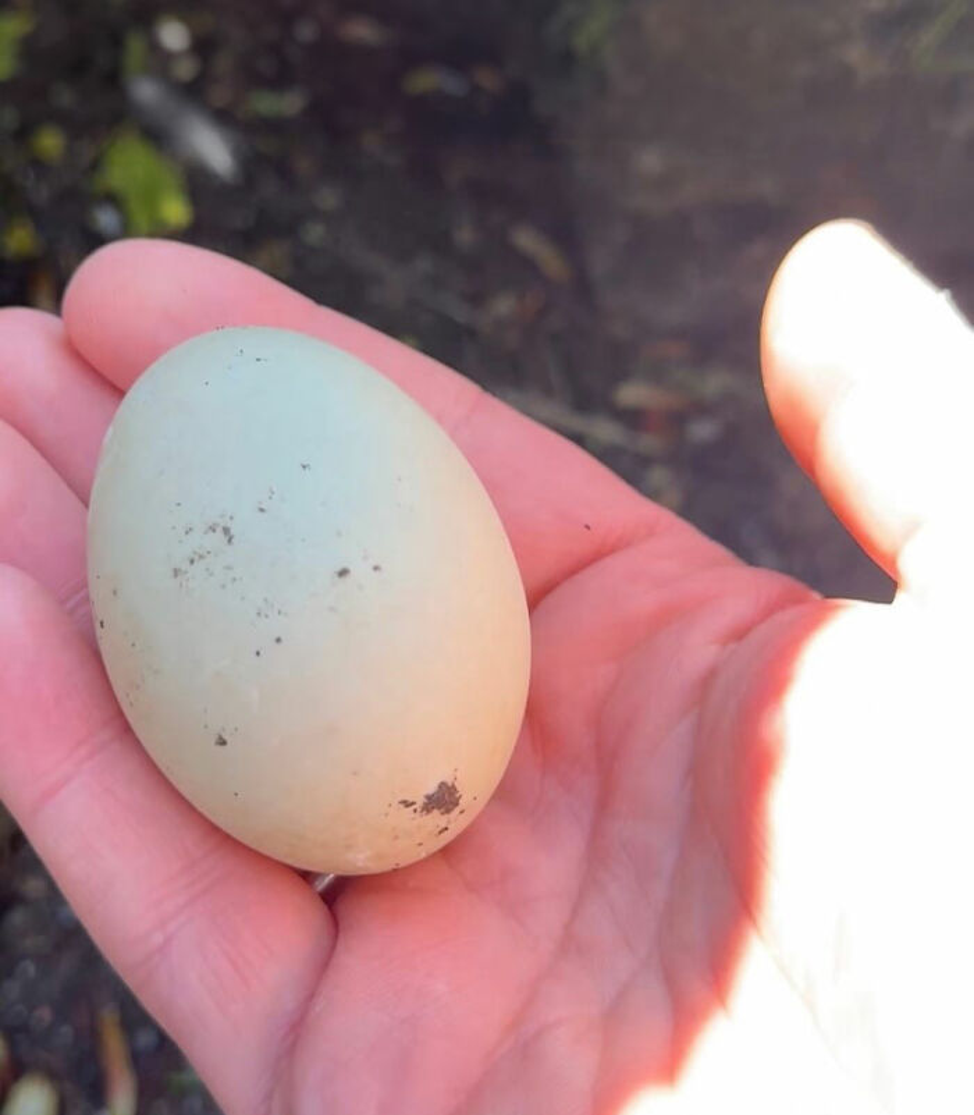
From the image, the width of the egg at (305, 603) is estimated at 4.5 cm.
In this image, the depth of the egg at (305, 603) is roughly 21.2 cm.
